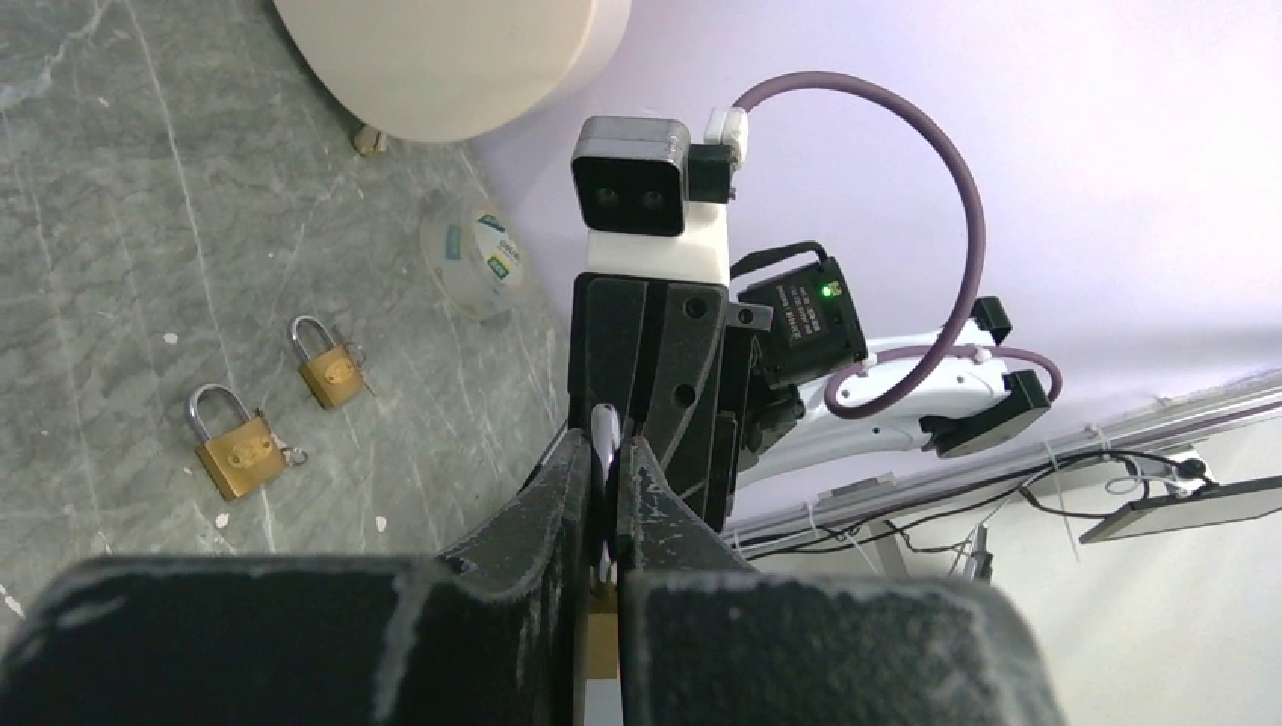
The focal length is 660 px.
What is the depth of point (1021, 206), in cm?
71.2
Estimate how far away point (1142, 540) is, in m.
1.01
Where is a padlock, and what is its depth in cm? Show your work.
Pixel: (242, 457)
Endpoints: (200, 386), (259, 484)
Apparent span = sqrt((259 - 200)^2 + (484 - 386)^2) = 114 px
Physical span ≈ 6.0 cm
Depth = focal length * physical span / apparent span = 660 * 6.0 / 114 = 34.7 cm
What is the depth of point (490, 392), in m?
0.59
